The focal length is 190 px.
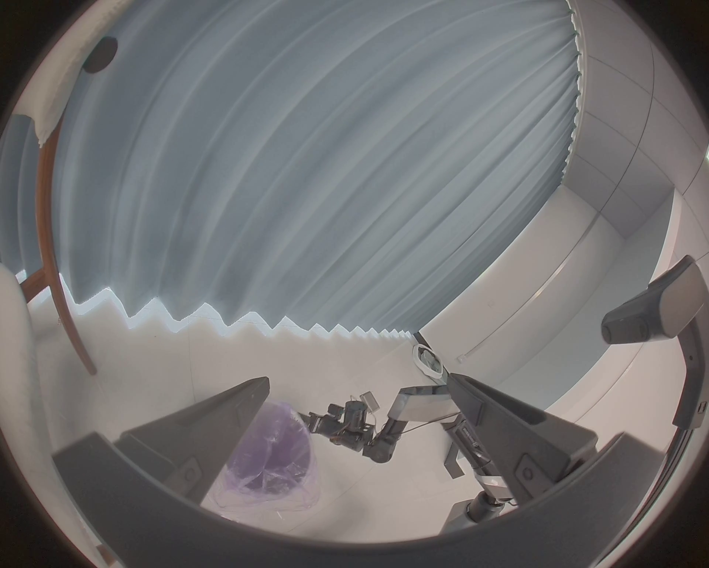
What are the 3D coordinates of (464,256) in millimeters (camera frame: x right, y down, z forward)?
(777, -198, 1234)

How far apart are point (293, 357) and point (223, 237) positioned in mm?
606

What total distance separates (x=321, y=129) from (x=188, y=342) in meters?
0.78

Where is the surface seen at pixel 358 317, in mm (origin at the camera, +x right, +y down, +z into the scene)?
(21, 206, 1194)

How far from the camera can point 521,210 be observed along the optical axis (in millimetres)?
1248

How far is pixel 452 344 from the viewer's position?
1.98 m

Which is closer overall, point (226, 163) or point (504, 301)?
point (226, 163)

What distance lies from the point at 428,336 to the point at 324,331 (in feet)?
4.93

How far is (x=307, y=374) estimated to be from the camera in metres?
0.83

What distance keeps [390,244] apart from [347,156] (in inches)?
16.68

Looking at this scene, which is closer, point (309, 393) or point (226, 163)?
point (226, 163)

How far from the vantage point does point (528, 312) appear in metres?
1.56

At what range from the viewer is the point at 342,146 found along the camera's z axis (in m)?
0.44

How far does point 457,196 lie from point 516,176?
573 mm

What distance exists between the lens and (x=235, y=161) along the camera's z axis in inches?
12.82

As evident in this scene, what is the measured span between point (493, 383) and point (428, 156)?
2212 millimetres

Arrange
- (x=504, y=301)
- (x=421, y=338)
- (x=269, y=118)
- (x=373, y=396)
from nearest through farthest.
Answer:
(x=269, y=118) < (x=373, y=396) < (x=504, y=301) < (x=421, y=338)

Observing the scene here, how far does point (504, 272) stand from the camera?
1751 millimetres

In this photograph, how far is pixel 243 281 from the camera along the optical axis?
0.60 metres

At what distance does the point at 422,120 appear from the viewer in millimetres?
471

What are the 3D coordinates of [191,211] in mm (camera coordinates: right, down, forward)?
(-420, -188, 380)

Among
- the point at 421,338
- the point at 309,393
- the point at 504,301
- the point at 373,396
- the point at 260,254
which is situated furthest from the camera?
the point at 421,338

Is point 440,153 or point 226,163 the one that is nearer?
point 226,163
